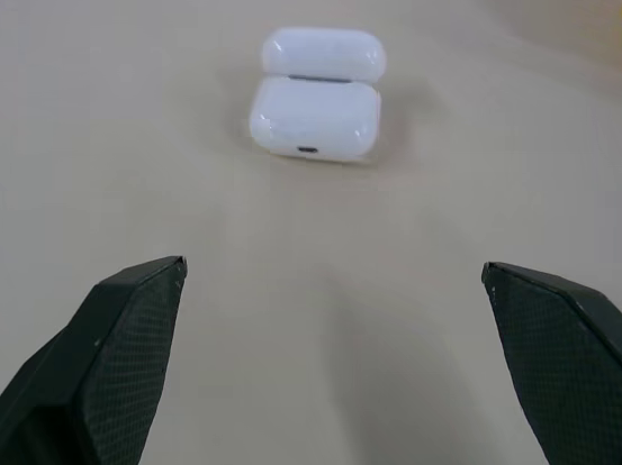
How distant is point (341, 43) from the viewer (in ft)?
0.62

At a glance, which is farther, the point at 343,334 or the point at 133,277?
the point at 343,334

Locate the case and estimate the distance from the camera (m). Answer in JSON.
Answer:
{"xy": [315, 109], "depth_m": 0.180}

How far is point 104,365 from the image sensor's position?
61 millimetres

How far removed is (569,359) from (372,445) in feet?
0.20

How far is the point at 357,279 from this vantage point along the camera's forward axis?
0.15 metres

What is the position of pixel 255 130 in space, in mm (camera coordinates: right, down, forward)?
(-23, -42, 184)

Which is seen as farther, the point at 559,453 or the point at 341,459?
the point at 341,459

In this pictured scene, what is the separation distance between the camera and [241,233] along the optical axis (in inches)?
6.29

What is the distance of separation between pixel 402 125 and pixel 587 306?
13.4 centimetres

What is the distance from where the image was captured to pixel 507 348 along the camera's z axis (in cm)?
9.0

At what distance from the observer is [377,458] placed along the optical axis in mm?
112

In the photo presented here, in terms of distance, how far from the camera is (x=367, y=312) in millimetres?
138

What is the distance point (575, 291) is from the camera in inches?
2.90

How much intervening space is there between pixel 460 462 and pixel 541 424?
0.120ft

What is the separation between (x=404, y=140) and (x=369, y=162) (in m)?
0.02

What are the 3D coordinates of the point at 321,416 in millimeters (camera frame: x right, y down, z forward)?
(3, 50, 120)

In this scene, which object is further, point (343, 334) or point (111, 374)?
point (343, 334)
